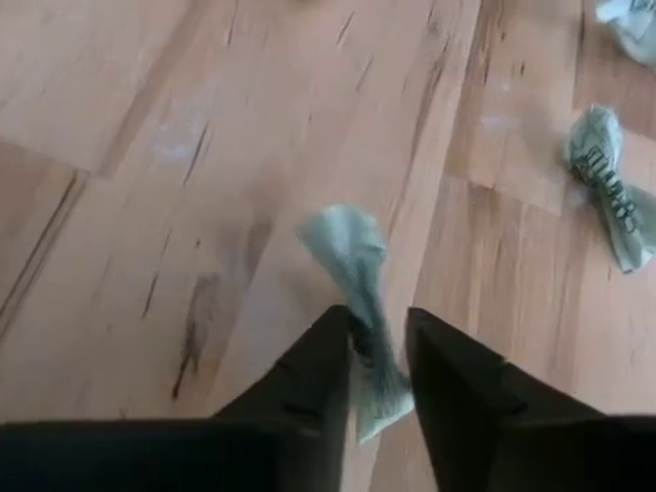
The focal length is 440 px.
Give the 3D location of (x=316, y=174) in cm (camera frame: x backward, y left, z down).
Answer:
(-13.3, 0.3, -2.1)

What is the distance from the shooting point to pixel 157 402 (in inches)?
4.09

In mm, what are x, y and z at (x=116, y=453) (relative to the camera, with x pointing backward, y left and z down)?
(-36, 17, 17)

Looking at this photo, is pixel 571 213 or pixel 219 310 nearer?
pixel 219 310

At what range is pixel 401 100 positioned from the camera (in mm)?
150

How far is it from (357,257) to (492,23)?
0.420 feet

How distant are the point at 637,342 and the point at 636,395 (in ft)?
0.06

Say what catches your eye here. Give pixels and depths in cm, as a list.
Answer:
- bow (618,187): 14.2 cm

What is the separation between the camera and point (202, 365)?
0.11 metres

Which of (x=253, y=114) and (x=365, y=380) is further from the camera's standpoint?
(x=253, y=114)

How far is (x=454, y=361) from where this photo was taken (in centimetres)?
7.5

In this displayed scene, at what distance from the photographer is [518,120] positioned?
15.8 centimetres

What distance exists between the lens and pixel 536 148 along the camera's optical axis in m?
0.16

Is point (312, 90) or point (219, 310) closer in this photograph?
point (219, 310)

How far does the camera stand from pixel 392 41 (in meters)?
0.16

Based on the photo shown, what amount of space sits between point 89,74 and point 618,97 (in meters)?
0.19

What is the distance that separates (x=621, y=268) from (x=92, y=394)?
161 millimetres

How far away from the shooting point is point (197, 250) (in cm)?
11.8
